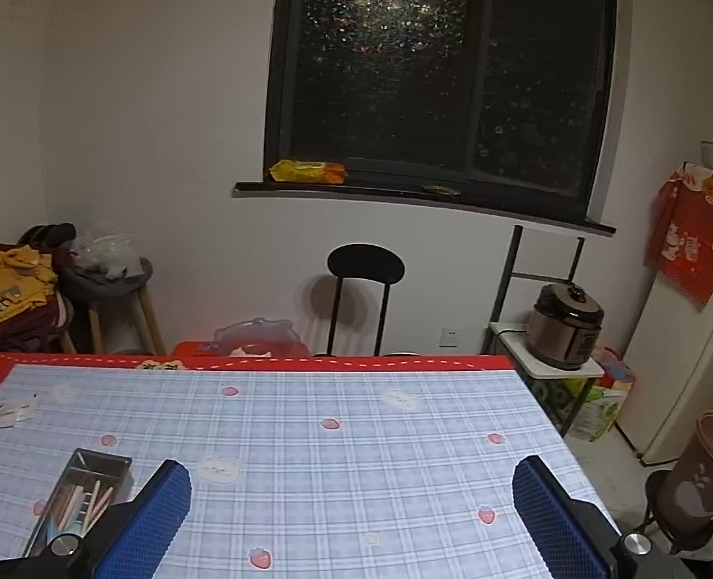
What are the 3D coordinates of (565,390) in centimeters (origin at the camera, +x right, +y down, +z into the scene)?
(92.3, 41.3, 154.8)

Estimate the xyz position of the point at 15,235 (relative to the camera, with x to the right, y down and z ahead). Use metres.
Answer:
(-1.117, -0.232, 0.964)

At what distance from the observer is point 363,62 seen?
1.280m

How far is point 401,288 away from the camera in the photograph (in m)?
1.544

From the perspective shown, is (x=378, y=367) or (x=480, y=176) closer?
(x=378, y=367)

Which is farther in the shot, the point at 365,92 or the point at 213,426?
the point at 365,92

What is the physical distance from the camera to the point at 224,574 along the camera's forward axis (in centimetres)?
34.4

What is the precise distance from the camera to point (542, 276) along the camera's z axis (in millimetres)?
1614

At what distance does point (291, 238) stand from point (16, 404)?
3.400 ft

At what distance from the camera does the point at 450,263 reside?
152.9 cm

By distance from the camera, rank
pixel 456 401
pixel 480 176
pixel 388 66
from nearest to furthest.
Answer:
pixel 456 401 < pixel 388 66 < pixel 480 176

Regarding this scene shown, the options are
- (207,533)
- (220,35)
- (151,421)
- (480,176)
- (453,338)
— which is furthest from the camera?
(453,338)

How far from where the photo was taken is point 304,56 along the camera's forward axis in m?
1.233

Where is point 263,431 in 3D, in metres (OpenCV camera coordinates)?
(-0.140, 0.211, 0.563)

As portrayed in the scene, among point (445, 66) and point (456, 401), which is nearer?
point (456, 401)

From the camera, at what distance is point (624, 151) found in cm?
141.4

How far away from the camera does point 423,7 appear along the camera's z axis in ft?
3.968

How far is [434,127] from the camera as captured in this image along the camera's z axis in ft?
4.658

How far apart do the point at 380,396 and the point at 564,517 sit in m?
0.611

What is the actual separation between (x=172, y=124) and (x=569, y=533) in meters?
1.423

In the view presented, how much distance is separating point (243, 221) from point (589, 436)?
1770 mm

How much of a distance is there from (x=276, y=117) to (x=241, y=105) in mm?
144

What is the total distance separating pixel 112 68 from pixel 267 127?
0.612m
